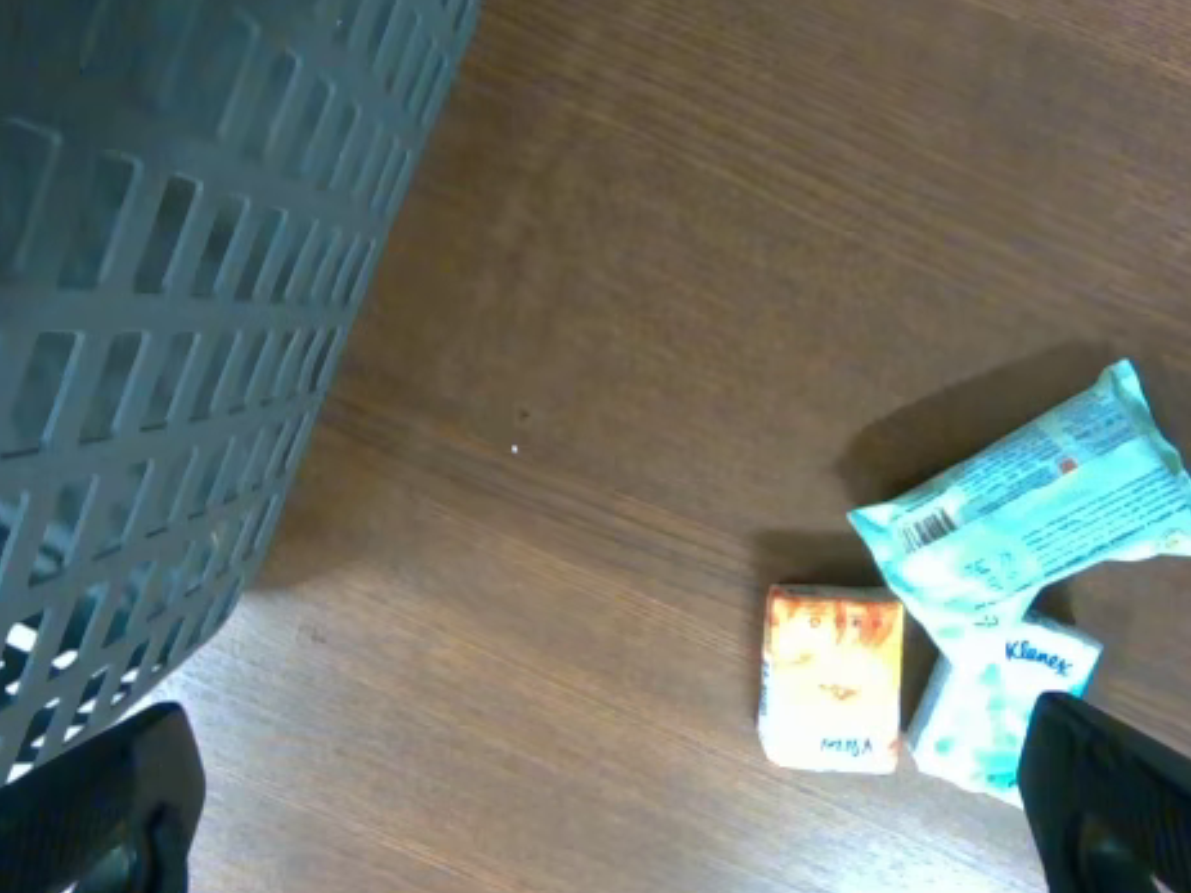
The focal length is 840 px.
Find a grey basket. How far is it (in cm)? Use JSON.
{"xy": [104, 163], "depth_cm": 16.5}
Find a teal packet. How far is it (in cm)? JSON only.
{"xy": [1073, 497], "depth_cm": 32.0}
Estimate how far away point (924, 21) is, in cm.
34.2
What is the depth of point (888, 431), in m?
0.359
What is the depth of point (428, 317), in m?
0.374
